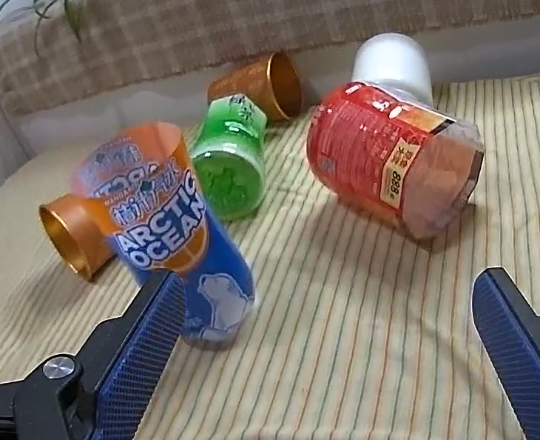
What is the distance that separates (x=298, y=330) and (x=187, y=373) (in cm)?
7.3

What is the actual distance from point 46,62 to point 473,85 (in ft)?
1.779

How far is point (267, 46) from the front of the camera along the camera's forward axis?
453 mm

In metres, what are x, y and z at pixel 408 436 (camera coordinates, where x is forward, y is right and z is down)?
(0.190, 0.061, 0.104)

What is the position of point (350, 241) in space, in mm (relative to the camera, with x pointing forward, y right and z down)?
(306, 54, 15)

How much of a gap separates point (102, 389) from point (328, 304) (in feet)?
0.682

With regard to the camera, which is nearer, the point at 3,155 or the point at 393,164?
the point at 393,164

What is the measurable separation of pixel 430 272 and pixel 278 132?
239 millimetres

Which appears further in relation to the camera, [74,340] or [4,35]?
[4,35]

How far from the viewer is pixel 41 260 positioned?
0.414 metres

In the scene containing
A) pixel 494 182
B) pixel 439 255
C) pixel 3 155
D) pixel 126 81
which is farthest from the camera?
pixel 3 155

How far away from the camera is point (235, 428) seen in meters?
0.227

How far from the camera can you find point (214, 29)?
1.501 ft

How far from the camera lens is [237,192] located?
1.151ft

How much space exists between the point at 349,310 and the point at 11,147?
641mm

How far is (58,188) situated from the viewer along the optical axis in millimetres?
526

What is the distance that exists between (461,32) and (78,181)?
0.366 metres

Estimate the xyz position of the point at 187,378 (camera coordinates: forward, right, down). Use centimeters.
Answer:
(26.3, -5.2, 9.7)

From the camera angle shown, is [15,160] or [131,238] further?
[15,160]

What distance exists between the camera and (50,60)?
21.51 inches

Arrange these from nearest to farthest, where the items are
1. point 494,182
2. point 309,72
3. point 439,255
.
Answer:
1. point 439,255
2. point 494,182
3. point 309,72

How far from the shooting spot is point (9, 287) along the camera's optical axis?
1.300 ft

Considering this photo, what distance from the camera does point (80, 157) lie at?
0.581 metres
